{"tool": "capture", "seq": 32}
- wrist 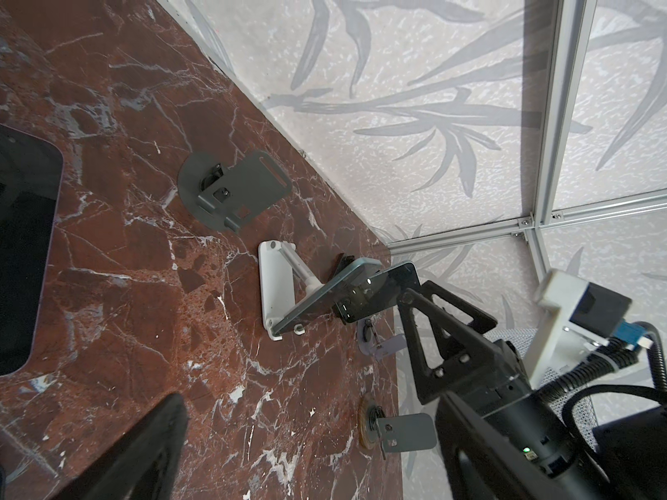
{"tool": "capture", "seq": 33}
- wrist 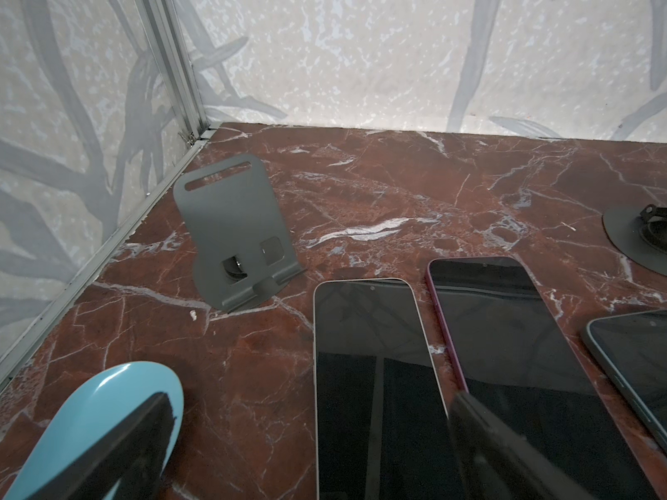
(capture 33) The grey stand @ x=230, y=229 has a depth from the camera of 17.4 cm.
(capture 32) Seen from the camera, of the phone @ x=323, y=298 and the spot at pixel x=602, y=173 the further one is the spot at pixel x=602, y=173.
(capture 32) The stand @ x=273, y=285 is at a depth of 37.5 cm.
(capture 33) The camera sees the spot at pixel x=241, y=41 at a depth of 36.6 cm.
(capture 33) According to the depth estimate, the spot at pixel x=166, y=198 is 28.5 cm from the camera.
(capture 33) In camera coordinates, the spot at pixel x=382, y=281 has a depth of 21.1 cm.
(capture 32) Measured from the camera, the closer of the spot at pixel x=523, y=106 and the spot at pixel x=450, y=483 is the spot at pixel x=450, y=483.
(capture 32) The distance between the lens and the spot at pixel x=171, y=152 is 28.0 cm.
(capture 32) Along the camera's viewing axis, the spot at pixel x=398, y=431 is 52.2 cm out.
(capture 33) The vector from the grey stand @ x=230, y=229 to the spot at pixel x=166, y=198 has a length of 16.4 cm.
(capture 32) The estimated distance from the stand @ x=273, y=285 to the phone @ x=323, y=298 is 8.3 cm.
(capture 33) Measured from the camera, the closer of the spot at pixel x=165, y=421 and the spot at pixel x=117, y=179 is the spot at pixel x=165, y=421.
